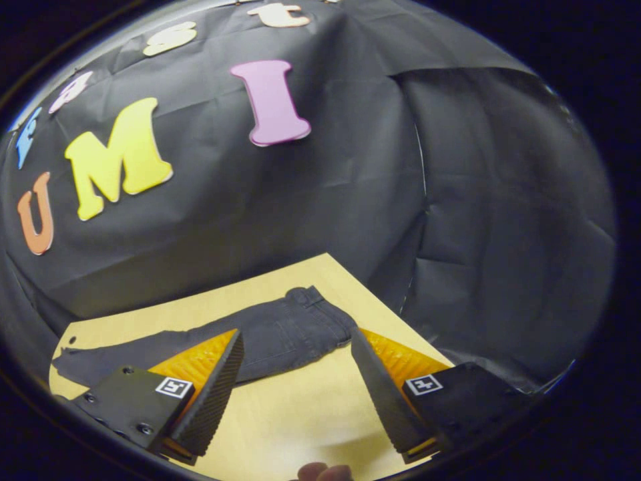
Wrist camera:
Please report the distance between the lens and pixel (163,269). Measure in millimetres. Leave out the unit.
476
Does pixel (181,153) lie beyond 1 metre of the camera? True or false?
False.
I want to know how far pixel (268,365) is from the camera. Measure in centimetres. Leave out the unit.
28.0
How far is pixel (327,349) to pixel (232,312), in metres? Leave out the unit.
0.252
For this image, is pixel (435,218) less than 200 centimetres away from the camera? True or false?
True.
